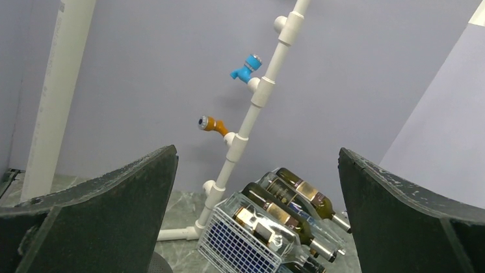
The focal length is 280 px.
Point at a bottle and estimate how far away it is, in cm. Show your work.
Location: (256, 193)
Edges: (248, 184), (335, 258)
Apparent span = √((335 − 248)² + (258 − 184)²) = 114 px
True span ≈ 28.9 cm
Distance from the camera = focal length × true span / apparent span = 280 × 28.9 / 114 = 71.0 cm
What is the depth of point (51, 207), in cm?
6.7
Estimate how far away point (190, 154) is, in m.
0.880
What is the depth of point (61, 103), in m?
0.281
